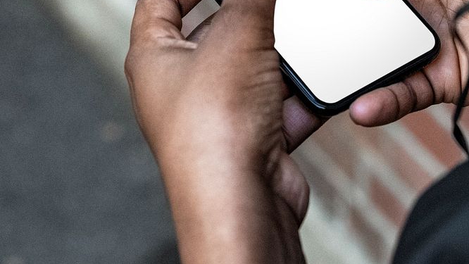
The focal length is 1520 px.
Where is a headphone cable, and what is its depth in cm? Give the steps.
Location: (467, 84)
Endpoints: (465, 3), (467, 157)
Apparent size = sqrt((467 - 465)**2 + (157 - 3)**2) = 154 px
Real size ~ 6.0 cm
Distance = focal length * real size / apparent size = 1520 * 6.0 / 154 = 59.2 cm
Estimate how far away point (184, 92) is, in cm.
61.2
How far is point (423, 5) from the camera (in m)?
0.743
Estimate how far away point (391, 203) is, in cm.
95.9
